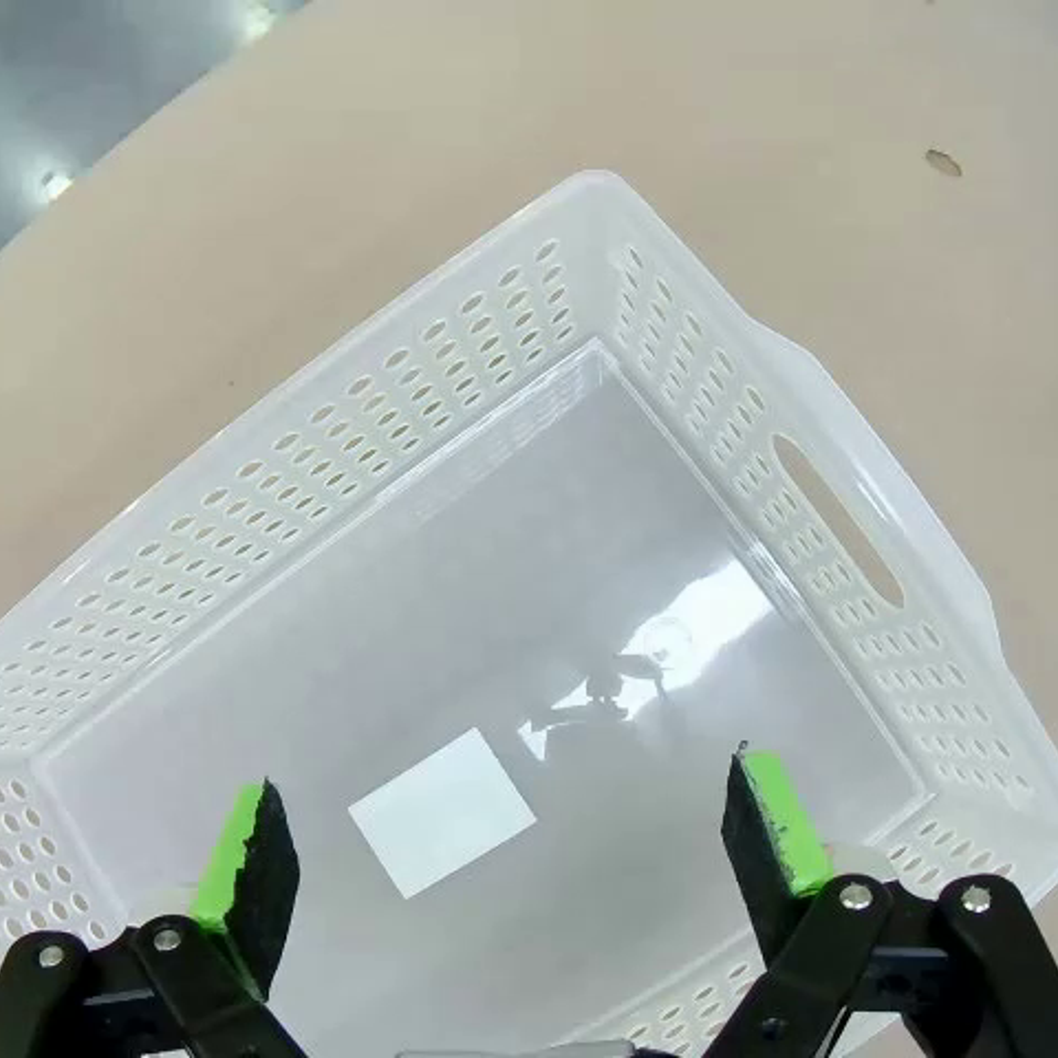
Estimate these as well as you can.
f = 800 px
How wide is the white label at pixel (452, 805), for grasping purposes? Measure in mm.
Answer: about 34mm
